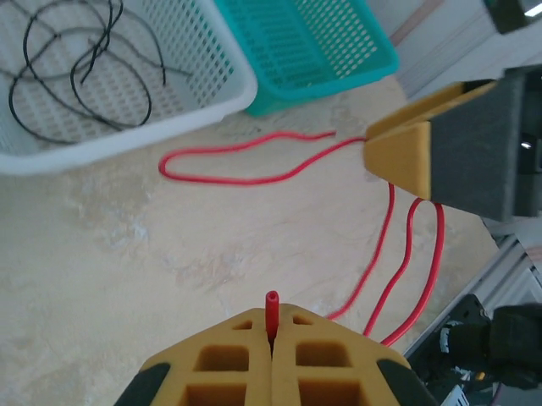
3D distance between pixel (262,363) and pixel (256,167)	39.8 cm
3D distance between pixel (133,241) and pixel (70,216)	6.6 cm
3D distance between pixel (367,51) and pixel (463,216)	35.3 cm
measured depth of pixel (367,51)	52.0 cm
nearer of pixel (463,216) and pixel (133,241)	pixel (133,241)
